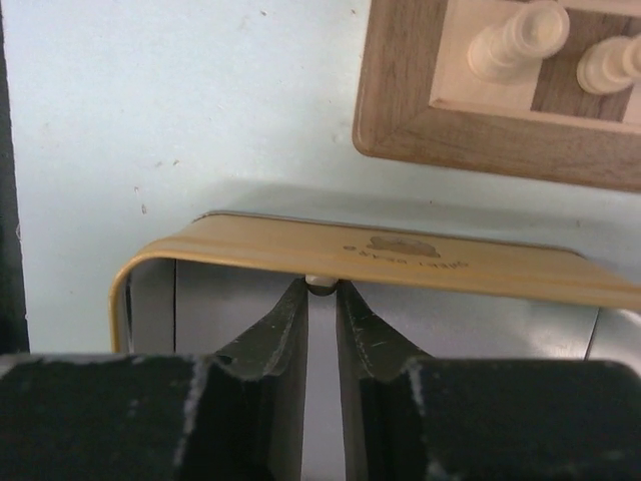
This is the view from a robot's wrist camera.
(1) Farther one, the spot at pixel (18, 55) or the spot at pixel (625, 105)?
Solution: The spot at pixel (18, 55)
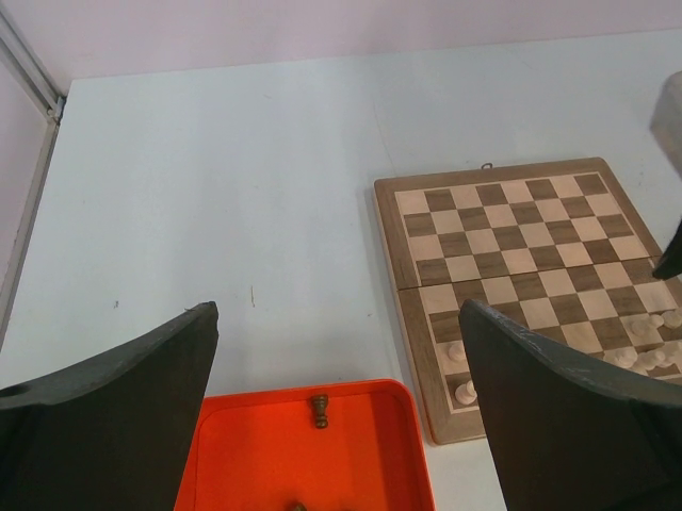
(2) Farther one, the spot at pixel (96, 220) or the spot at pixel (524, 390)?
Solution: The spot at pixel (96, 220)
